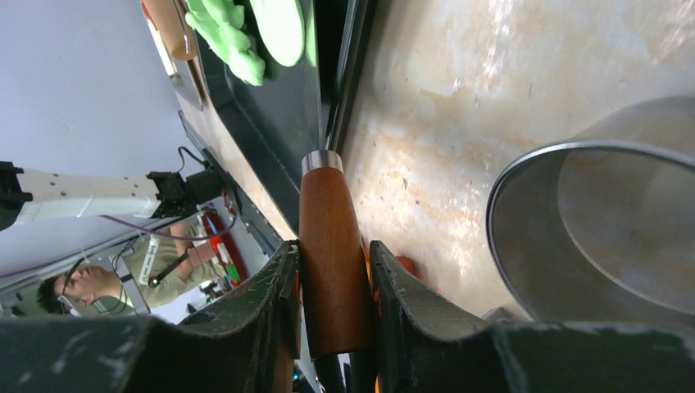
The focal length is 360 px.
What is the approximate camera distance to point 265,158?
1.274 feet

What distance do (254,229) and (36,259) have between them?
2.153ft

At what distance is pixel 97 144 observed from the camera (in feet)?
2.79

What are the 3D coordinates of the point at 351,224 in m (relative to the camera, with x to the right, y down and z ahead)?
(0.001, 0.010, 0.140)

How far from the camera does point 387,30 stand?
0.535 ft

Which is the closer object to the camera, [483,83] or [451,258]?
[483,83]

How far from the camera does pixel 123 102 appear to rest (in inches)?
32.96

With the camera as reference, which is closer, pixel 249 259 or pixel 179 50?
pixel 179 50

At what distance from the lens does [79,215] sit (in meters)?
0.56

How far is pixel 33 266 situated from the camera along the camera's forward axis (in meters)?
0.88

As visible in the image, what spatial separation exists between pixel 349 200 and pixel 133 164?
3.137 ft

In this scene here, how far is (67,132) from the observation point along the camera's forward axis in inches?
31.58

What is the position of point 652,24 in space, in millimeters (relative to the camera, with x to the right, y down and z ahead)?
(75, -43, 86)

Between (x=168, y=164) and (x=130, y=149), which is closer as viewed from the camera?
(x=130, y=149)

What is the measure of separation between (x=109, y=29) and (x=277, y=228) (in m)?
0.62

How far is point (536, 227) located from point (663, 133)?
0.06 m

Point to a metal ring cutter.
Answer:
[607, 221]

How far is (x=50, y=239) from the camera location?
0.87 meters
